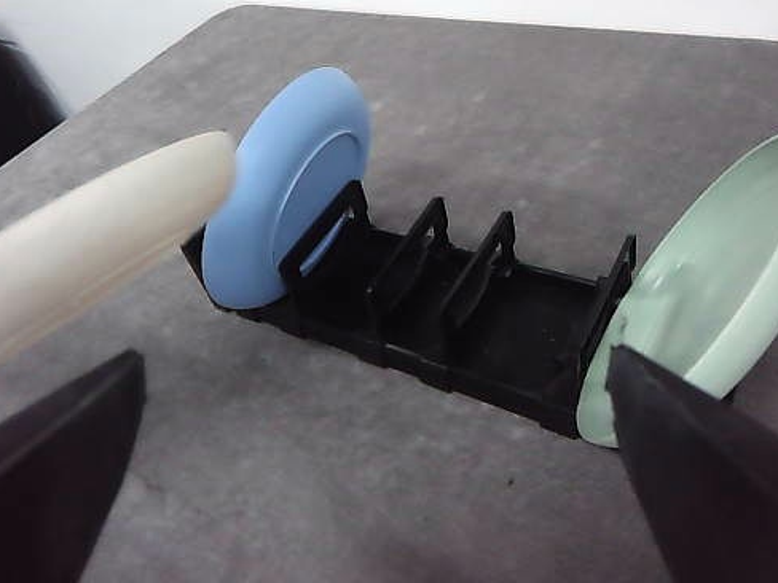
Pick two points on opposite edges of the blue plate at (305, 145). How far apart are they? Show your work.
Physical span ≈ 18.7 cm
Opposite edges: (210, 296), (353, 81)
Apparent span = √((353 - 210)² + (296 - 81)²) = 258 px
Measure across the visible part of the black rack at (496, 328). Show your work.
Physical span ≈ 22.7 cm
Opposite edges: (305, 234), (599, 335)
Apparent span = √((599 - 305)² + (335 - 234)²) = 311 px
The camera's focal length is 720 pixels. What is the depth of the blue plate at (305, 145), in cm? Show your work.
Distance from the camera = focal length · physical span / apparent span = 720 · 18.7 / 258 = 52.2 cm
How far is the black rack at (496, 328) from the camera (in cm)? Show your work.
Distance from the camera = focal length · physical span / apparent span = 720 · 22.7 / 311 = 52.6 cm
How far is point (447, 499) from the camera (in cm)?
44.0
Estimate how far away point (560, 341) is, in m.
0.502
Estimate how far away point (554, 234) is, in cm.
59.0
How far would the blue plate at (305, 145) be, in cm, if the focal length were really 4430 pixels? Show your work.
Distance from the camera = focal length · physical span / apparent span = 4430 · 18.7 / 258 = 321.1 cm
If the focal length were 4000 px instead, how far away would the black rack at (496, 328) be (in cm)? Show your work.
Distance from the camera = focal length · physical span / apparent span = 4000 · 22.7 / 311 = 292.0 cm
